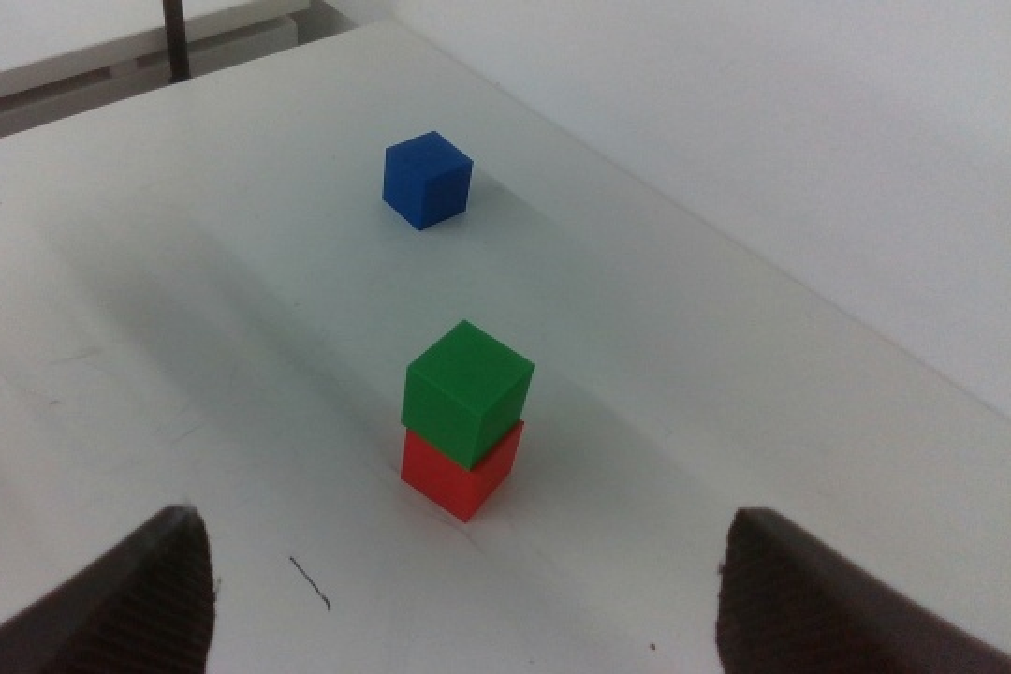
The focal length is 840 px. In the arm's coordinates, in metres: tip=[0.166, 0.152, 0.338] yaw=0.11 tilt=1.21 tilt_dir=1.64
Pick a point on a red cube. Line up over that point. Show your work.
Red cube: pixel (457, 487)
Spot straight below the gripper: below the image
Error right in the image ≈ 0.042 m
Error up in the image ≈ 0.243 m
Image right, in the arm's axes = (cos(yaw), sin(yaw)) = (cos(0.11), sin(0.11)) = (0.994, 0.110)
Image up, in the arm's axes = (-sin(yaw), cos(yaw)) = (-0.110, 0.994)
Move = error right · image right + error up · image up = 0.042 · (0.994, 0.110) + 0.243 · (-0.110, 0.994) = (0.015, 0.246) m
New position = tip + move = (0.166, 0.152) + (0.015, 0.246) = (0.181, 0.398) m
Length of the move = √(0.015² + 0.246²) = 0.246 m
Lined up before the move (within 0.02 m)? 0.246 ≥ 0.02, so no
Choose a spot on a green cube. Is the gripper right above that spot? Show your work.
Green cube: pixel (470, 375)
Spot straight below the gripper: below the image
Error right in the image ≈ 0.040 m
Error up in the image ≈ 0.258 m
Image right, in the arm's axes = (cos(yaw), sin(yaw)) = (cos(0.11), sin(0.11)) = (0.994, 0.110)
Image up, in the arm's axes = (-sin(yaw), cos(yaw)) = (-0.110, 0.994)
Move = error right · image right + error up · image up = 0.040 · (0.994, 0.110) + 0.258 · (-0.110, 0.994) = (0.011, 0.261) m
New position = tip + move = (0.166, 0.152) + (0.011, 0.261) = (0.177, 0.413) m
Length of the move = √(0.011² + 0.261²) = 0.261 m
Lined up (within 0.02 m)? 0.261 ≥ 0.02, so no
